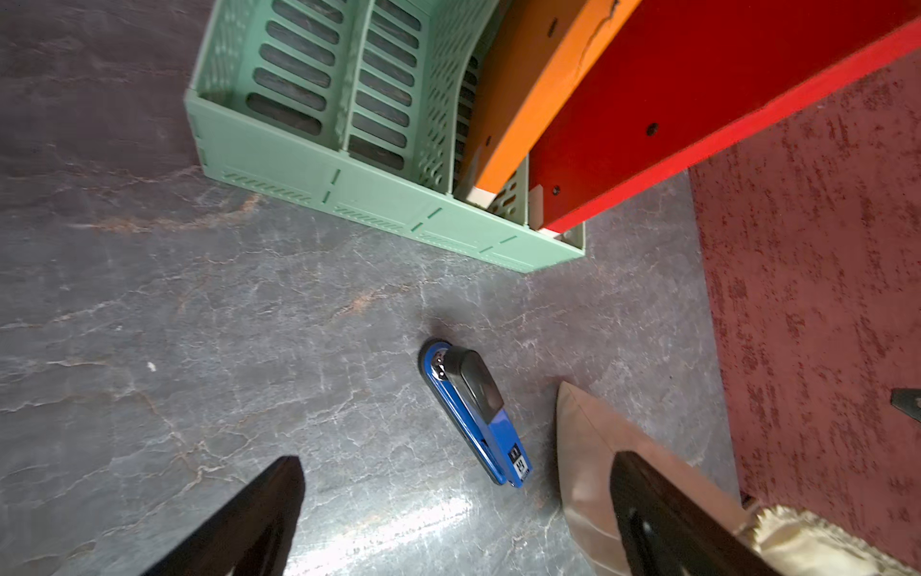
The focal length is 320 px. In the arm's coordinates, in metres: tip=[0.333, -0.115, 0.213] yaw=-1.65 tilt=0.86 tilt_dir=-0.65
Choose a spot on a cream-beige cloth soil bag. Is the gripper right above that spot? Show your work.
Cream-beige cloth soil bag: pixel (596, 433)
Going straight down, the gripper lands at: (325, 402)
Offset right in the image: about 0.263 m
Offset up in the image: about -0.040 m
Image right, in the arm's axes = (cos(yaw), sin(yaw)) = (cos(-1.65), sin(-1.65)) = (-0.079, -0.997)
Image up, in the arm's axes = (-sin(yaw), cos(yaw)) = (0.997, -0.079)
Move = offset right * image right + offset up * image up = 0.263 * (-0.079, -0.997) + (-0.040) * (0.997, -0.079) = (-0.061, -0.259) m
New position = tip + move = (0.333, -0.115) + (-0.061, -0.259) = (0.272, -0.374) m
Distance to move = sqrt((-0.061)^2 + (-0.259)^2) = 0.266 m
Lined up (within 0.02 m)? 0.266 >= 0.02, so no
